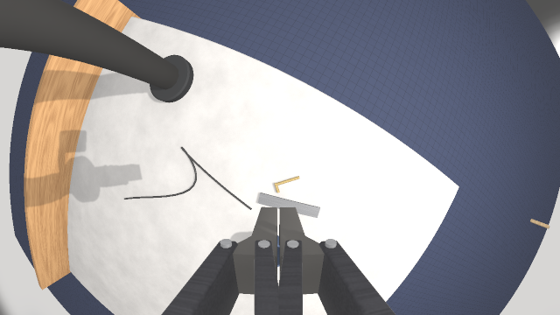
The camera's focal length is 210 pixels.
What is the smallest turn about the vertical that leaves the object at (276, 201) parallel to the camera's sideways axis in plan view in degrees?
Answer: approx. 14°
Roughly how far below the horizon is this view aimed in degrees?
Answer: approx. 86°
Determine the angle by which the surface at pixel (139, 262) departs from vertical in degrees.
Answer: approx. 90°
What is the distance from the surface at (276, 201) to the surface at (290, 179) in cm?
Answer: approx. 4 centimetres
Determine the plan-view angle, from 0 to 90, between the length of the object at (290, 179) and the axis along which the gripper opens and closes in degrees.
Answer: approx. 18°
